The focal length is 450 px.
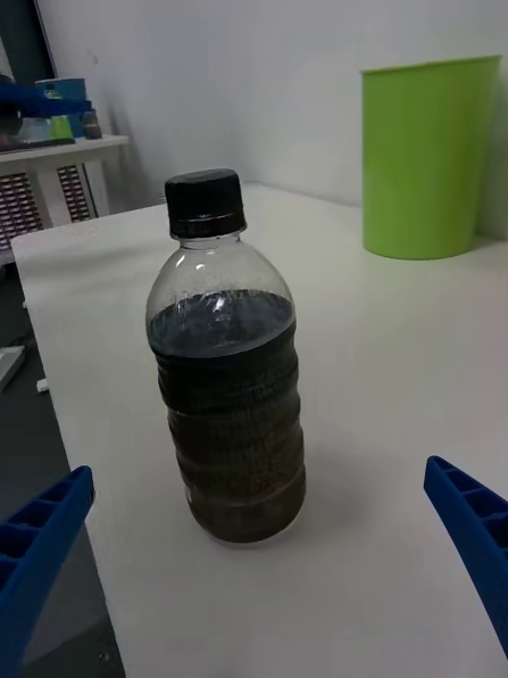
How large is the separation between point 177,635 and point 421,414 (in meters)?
0.21

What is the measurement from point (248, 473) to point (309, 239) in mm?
559

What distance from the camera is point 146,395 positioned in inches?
14.67

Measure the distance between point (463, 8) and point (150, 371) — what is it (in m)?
0.60

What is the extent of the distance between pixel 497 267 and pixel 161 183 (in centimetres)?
158.8

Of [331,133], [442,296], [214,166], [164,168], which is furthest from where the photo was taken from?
[164,168]

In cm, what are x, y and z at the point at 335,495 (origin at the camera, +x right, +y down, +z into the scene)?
(4.8, 9.2, 26.0)

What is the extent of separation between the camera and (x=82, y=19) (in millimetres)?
2111

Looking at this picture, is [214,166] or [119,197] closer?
[214,166]

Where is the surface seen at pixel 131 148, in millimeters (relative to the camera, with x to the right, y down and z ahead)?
(-569, -883, 2082)

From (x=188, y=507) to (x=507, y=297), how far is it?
0.40 metres

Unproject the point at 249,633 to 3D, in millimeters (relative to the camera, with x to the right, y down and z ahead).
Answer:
(-2, 132, 197)

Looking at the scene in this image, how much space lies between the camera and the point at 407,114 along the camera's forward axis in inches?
20.30

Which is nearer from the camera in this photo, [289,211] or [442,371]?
[442,371]

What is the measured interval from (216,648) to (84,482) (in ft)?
0.38

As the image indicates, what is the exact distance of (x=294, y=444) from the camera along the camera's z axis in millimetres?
225

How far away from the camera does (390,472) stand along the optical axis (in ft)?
0.89

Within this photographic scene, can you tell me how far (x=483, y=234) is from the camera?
2.142ft

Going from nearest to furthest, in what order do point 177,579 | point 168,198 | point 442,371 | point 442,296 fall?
point 168,198
point 177,579
point 442,371
point 442,296

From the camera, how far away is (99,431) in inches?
13.18

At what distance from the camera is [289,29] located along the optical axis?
876mm

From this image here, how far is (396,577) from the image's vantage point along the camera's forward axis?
212mm

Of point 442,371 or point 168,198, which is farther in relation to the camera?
point 442,371
